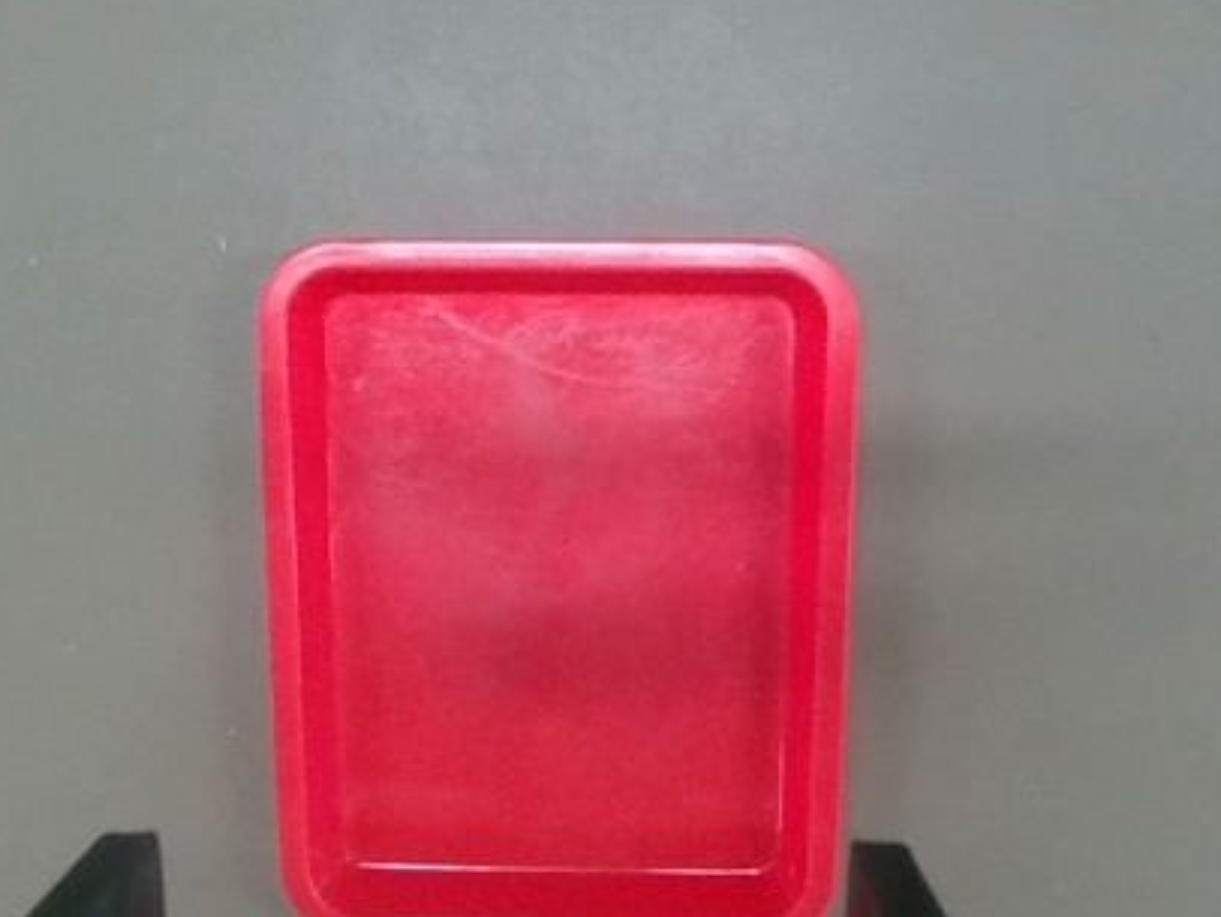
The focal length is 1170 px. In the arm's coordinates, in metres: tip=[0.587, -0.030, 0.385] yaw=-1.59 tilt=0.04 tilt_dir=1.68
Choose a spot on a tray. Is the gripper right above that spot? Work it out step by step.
Tray: pixel (563, 461)
Where the gripper would land: (593, 470)
Gap right in the picture ≈ -0.014 m
Gap up in the picture ≈ 0.005 m
Picture right, in the arm's axes = (cos(yaw), sin(yaw)) = (cos(-1.59), sin(-1.59)) = (-0.019, -1.000)
Picture up, in the arm's axes = (-sin(yaw), cos(yaw)) = (1.000, -0.019)
Move = gap right · picture right + gap up · picture up = -0.014 · (-0.019, -1.000) + 0.005 · (1.000, -0.019) = (0.005, 0.014) m
Goal = tip + move = (0.587, -0.030) + (0.005, 0.014) = (0.592, -0.016) m
Length of the move = √(0.005² + 0.014²) = 0.015 m
Lined up (within 0.02 m)? 0.015 < 0.02, so yes
